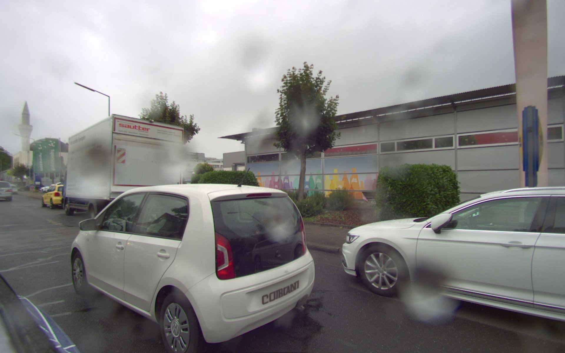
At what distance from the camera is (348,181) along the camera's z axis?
1757 cm

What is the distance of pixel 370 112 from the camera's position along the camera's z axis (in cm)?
1555

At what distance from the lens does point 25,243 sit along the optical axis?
7.35m

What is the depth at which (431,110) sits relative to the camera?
1446 centimetres

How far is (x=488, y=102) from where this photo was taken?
12.9 m

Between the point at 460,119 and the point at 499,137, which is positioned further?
the point at 460,119

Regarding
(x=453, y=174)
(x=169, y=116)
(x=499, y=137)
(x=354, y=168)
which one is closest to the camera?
(x=453, y=174)

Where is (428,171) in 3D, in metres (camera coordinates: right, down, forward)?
(4.44, -0.10, 8.70)

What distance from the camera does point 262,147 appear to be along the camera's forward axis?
2263 centimetres

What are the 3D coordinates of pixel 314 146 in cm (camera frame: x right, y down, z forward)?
(162, -125, 1318)

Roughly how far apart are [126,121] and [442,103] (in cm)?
1365

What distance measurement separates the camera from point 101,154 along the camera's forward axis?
10.2m

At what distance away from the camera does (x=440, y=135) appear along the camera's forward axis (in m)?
14.2

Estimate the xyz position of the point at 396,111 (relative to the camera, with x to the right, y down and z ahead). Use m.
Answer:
(6.21, -3.24, 15.41)

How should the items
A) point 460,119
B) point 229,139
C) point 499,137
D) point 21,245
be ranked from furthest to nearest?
point 229,139 > point 460,119 > point 499,137 > point 21,245

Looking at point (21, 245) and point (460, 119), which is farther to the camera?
point (460, 119)

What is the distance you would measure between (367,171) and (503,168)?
6193 millimetres

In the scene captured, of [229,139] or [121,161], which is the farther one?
[229,139]

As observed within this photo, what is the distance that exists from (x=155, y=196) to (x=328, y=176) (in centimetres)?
1616

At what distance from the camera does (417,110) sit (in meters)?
14.7

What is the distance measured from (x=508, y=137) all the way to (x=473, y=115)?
1666 mm

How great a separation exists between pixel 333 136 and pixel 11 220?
1386 cm

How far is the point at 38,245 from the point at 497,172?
1636cm
